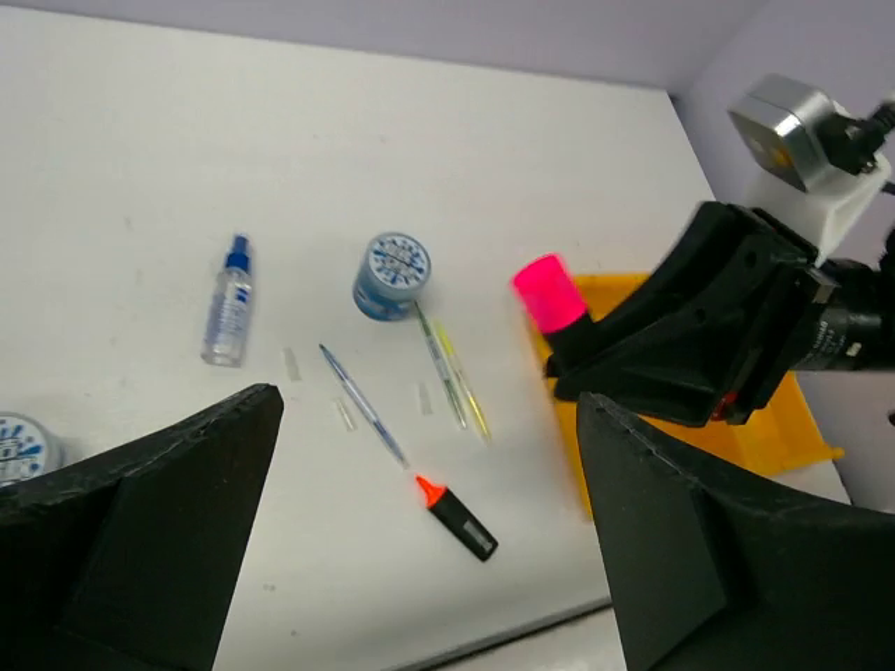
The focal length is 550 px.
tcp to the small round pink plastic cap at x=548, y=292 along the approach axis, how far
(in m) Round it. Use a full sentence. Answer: For the fingertips to be even with the small round pink plastic cap at x=548, y=292, the arm must advance 0.10 m.
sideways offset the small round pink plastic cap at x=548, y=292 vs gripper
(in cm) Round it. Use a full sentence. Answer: To be in line with the small round pink plastic cap at x=548, y=292, the fingertips should slide 5 cm to the right.
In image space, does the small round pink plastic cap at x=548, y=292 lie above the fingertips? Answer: Yes.
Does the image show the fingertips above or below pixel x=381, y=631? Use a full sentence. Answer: In the image, the fingertips are above pixel x=381, y=631.
